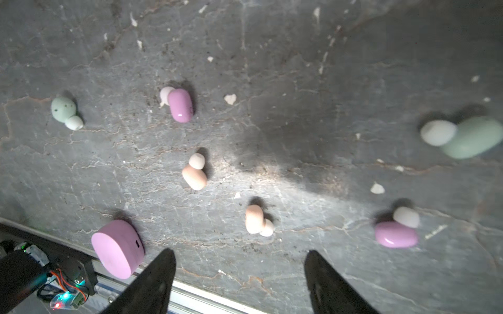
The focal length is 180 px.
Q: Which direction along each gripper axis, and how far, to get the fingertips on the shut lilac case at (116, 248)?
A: 12.3 centimetres to the left, 6.9 centimetres down, 5.9 centimetres forward
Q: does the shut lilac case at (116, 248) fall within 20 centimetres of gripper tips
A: yes
